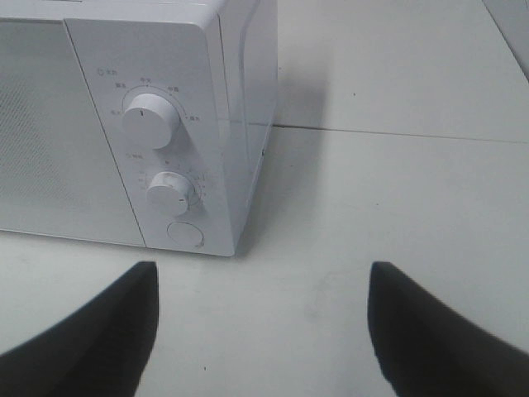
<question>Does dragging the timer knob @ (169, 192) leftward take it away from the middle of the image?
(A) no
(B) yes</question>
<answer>B</answer>
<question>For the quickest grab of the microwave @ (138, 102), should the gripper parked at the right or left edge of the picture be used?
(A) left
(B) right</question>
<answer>A</answer>
